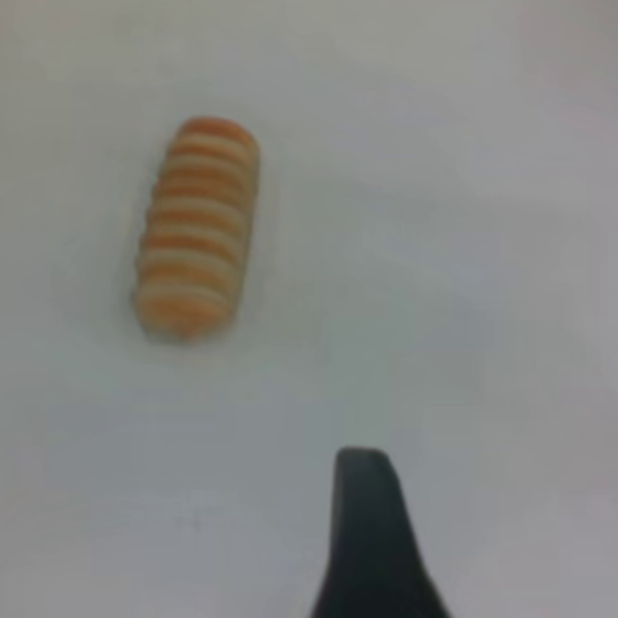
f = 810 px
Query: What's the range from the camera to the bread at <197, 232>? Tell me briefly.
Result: Looking through the camera, the bread at <197, 232> is about 47.3 cm away.
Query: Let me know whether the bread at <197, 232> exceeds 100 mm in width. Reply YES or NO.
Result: NO.
